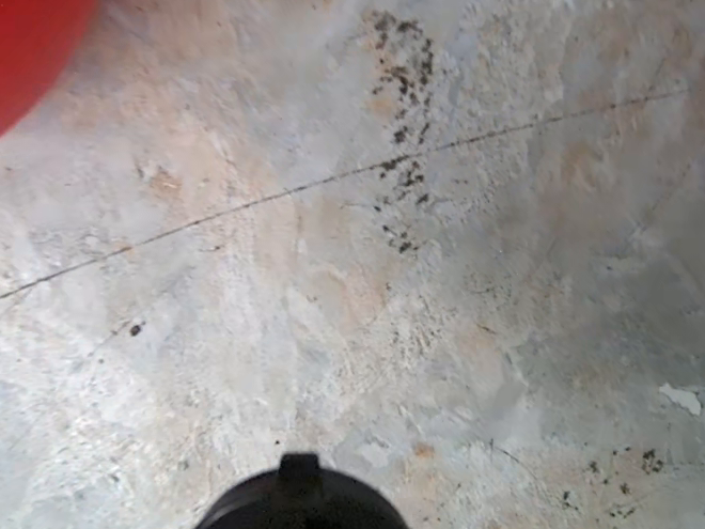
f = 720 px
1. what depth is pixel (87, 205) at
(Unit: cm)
Somewhere near 18.1 cm.
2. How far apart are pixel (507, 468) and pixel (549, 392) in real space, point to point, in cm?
About 2.1 cm.
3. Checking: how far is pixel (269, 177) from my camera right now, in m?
Looks like 0.182 m.
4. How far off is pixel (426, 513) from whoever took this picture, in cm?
Its depth is about 19.8 cm.
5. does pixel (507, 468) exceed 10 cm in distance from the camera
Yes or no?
yes
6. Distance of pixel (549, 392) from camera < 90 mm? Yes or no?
no
